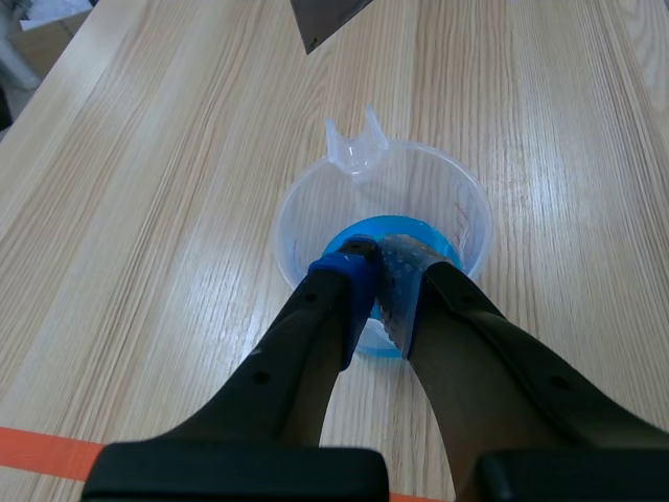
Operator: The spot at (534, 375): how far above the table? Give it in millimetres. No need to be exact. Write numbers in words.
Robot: one hundred fifty-eight millimetres
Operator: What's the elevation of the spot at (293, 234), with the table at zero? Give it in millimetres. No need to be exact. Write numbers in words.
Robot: seventy-six millimetres
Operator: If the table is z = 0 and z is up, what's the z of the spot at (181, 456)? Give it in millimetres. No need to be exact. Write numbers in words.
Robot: one hundred eighty-three millimetres
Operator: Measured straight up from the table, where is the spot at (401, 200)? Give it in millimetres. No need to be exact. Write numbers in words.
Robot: fifty-seven millimetres
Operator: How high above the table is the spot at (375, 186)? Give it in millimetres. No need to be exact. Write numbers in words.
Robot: sixty-nine millimetres
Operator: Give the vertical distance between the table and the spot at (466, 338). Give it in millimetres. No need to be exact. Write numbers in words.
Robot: one hundred forty-eight millimetres
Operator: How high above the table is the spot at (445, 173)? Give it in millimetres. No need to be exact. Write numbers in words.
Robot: eighty-four millimetres
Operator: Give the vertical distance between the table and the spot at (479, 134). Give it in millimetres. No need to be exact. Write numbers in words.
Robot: zero millimetres
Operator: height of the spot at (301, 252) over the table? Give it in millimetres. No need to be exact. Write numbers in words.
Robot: sixty-eight millimetres
